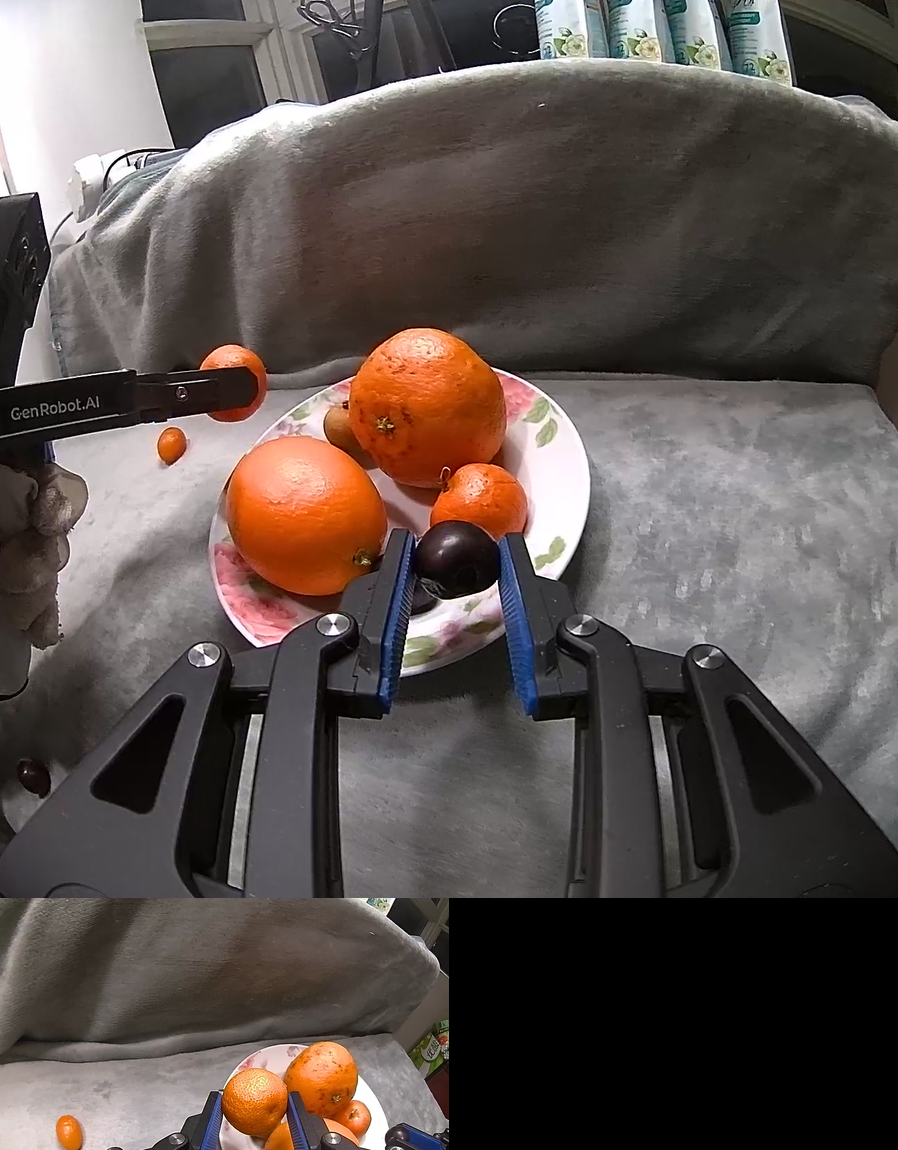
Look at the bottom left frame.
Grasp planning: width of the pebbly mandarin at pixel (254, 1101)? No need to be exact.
0.03 m
